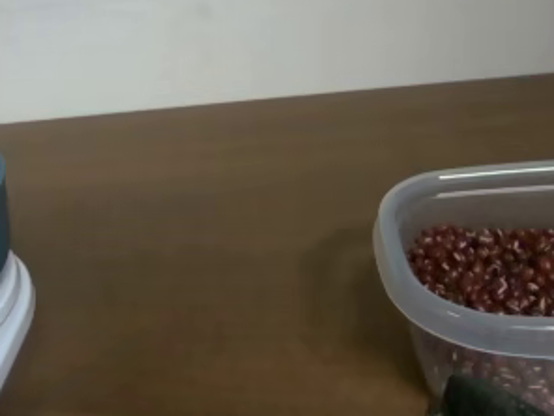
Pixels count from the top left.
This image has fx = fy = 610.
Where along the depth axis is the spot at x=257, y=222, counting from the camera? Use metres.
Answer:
0.439
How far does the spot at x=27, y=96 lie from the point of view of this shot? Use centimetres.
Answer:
61.4
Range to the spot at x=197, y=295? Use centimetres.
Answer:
37.8
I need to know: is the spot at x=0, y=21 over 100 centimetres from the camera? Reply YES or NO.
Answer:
NO
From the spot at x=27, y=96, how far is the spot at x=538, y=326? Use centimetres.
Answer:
54.0
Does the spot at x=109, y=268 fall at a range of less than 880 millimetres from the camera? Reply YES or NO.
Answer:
YES
